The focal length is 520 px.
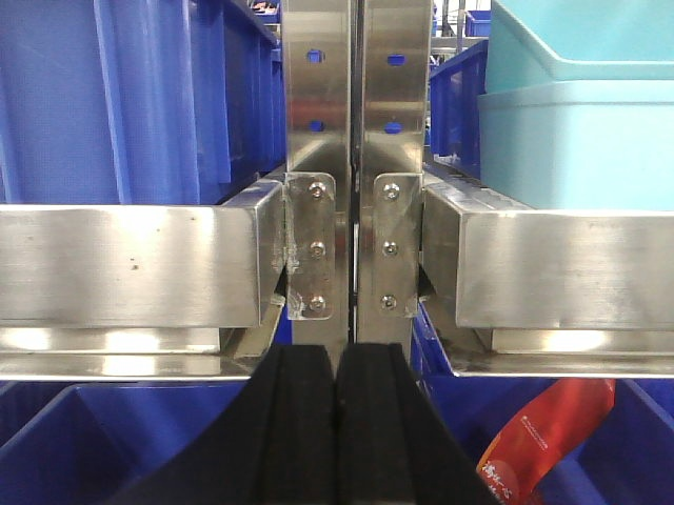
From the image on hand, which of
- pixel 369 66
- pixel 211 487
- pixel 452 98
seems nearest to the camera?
pixel 211 487

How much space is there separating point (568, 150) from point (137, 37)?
293mm

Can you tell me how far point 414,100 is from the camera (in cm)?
38.4

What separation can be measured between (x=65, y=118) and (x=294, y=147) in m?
0.15

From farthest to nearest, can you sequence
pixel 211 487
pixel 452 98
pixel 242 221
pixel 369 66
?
1. pixel 452 98
2. pixel 369 66
3. pixel 242 221
4. pixel 211 487

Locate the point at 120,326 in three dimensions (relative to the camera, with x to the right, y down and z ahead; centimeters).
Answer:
(-12.0, 5.7, 30.7)

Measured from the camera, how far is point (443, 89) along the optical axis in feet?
2.64

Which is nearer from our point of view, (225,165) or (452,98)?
(225,165)

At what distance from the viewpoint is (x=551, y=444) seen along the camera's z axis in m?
0.84

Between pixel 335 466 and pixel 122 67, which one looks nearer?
pixel 335 466

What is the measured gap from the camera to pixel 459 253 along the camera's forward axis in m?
0.30

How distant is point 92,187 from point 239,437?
0.988 feet

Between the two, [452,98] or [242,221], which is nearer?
[242,221]

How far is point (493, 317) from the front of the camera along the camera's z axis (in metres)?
0.30

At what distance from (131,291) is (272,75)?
49.3 cm

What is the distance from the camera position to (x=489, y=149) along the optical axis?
542 millimetres

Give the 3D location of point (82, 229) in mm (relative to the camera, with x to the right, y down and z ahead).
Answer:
(-135, 0, 292)

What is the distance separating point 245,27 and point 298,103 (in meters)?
0.19

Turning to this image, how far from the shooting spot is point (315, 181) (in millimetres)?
384

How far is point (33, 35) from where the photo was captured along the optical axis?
1.051ft

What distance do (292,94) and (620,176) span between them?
0.23 meters

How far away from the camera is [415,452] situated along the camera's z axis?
76mm

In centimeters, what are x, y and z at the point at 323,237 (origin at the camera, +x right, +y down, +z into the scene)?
(0.0, 0.6, 40.1)
